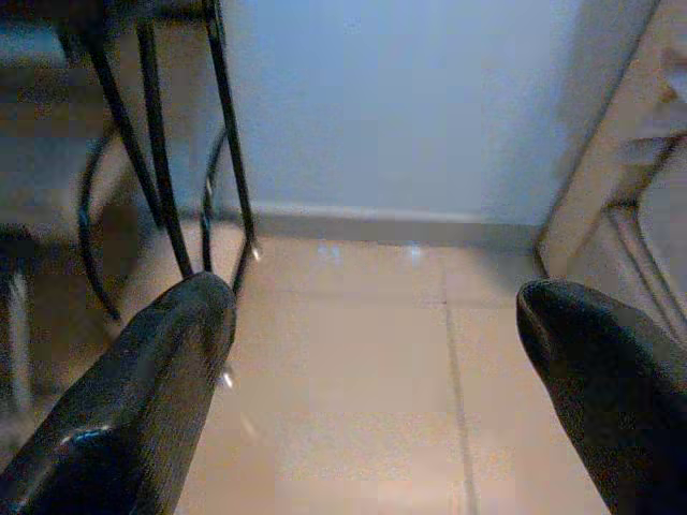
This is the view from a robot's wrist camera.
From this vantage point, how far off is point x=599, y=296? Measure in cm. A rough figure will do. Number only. 8
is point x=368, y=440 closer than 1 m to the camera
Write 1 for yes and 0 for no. 1
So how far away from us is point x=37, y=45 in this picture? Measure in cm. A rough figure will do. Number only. 38
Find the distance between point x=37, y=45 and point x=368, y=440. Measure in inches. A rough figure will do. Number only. 28
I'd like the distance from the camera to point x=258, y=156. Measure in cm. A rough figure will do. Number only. 89
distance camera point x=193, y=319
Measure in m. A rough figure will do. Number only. 0.08
